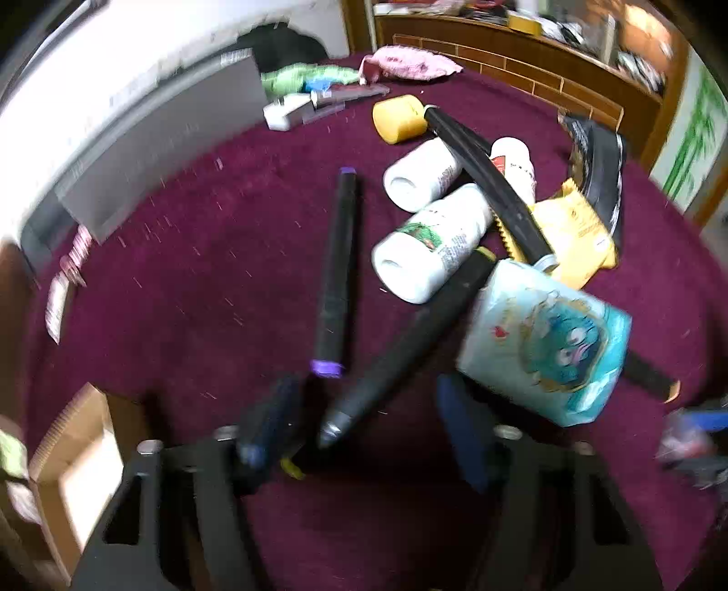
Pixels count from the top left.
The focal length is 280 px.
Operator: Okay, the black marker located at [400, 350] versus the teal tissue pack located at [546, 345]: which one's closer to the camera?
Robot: The teal tissue pack
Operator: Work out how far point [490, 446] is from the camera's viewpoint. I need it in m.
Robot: 0.067 meters
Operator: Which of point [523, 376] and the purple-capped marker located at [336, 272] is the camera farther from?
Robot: The purple-capped marker located at [336, 272]
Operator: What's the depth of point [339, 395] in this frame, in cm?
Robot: 13.4 centimeters
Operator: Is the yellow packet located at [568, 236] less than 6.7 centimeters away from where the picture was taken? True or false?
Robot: False
